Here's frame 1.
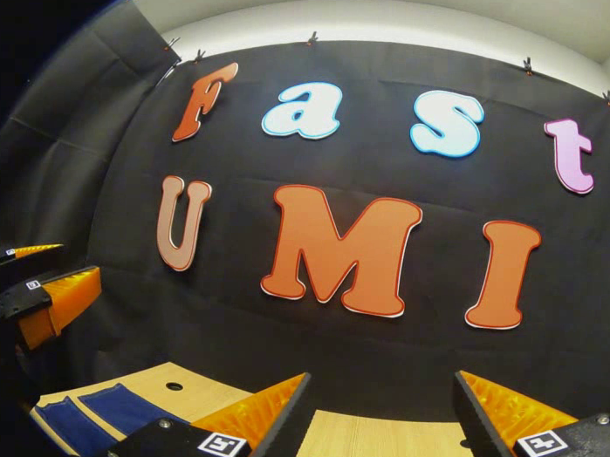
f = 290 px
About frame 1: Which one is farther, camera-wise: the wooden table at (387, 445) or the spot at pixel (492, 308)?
the spot at pixel (492, 308)
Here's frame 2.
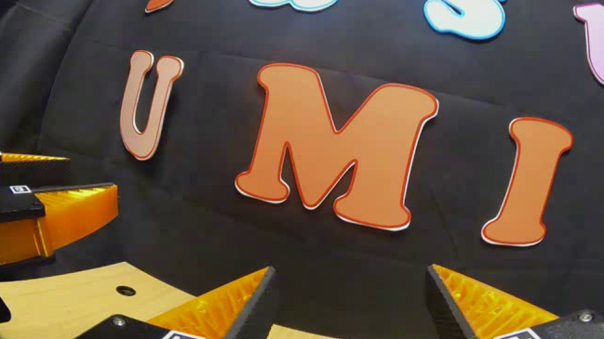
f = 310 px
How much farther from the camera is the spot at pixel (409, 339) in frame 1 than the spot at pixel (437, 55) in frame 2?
9.7 cm
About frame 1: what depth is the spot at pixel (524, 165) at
around 64.3 cm
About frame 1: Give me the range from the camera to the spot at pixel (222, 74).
around 106.0 cm
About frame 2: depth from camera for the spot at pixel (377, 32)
around 60.8 cm
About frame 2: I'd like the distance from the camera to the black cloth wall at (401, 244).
around 60.5 cm
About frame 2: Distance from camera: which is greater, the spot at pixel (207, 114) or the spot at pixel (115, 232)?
the spot at pixel (115, 232)
